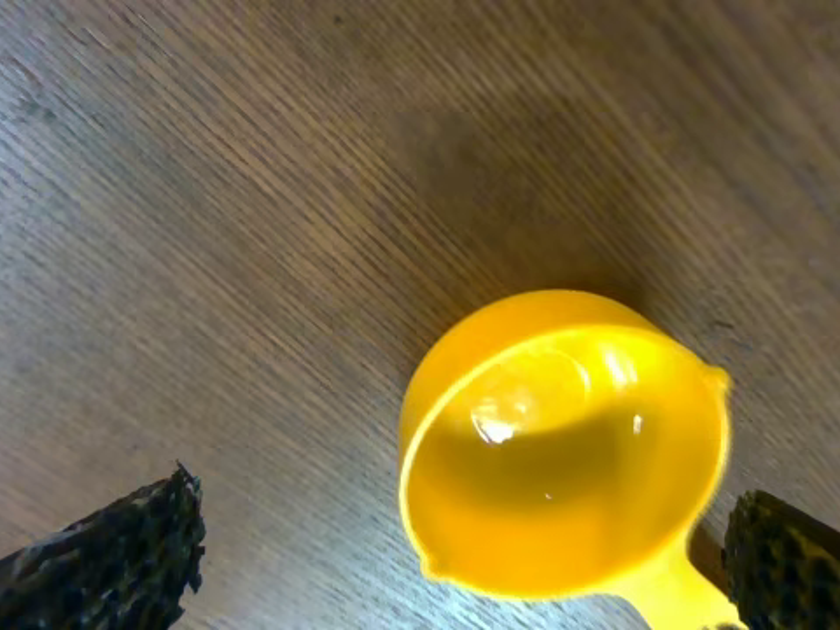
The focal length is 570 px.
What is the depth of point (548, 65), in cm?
11.6
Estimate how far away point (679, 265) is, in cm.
13.0
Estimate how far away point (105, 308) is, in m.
0.123
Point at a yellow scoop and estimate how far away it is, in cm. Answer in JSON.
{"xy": [564, 422], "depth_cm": 13.5}
